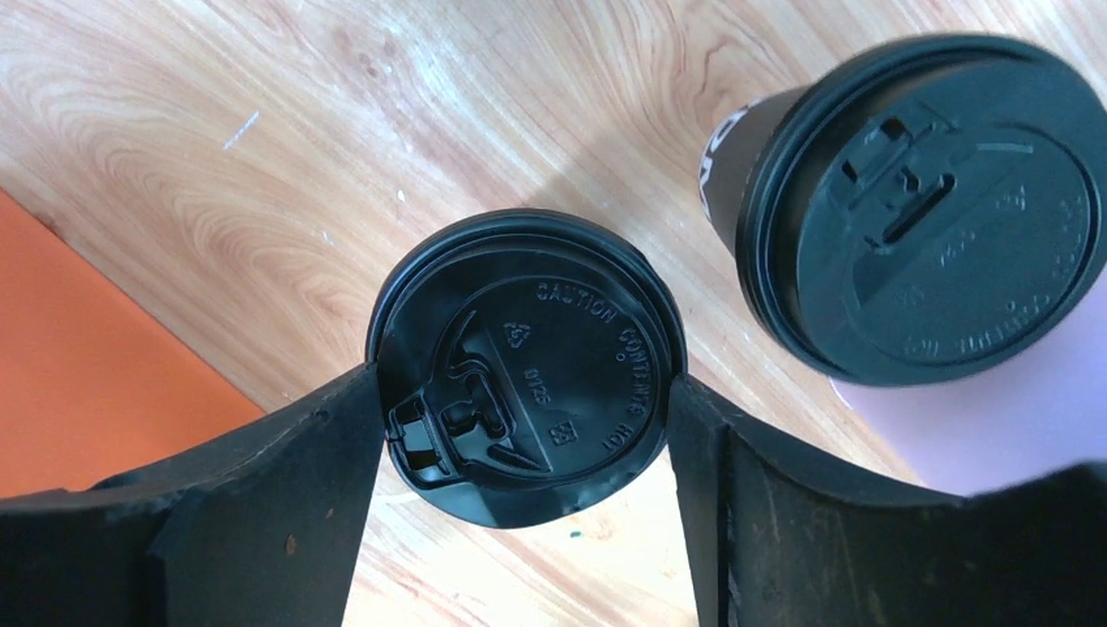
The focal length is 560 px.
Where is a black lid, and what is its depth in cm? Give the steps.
Pixel: (524, 349)
Edges: (493, 212), (565, 514)
Apparent span = √((565 - 493)² + (514 - 212)²) = 310 px
True span ≈ 8.2 cm
Depth = focal length × true span / apparent span = 560 × 8.2 / 310 = 14.8 cm
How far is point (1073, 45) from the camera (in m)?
0.224
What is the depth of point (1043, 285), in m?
0.137
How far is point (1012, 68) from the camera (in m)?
0.117
